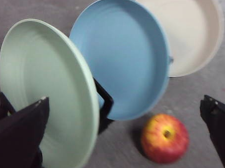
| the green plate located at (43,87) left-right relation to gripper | left |
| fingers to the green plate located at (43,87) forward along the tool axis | 17.4 centimeters |
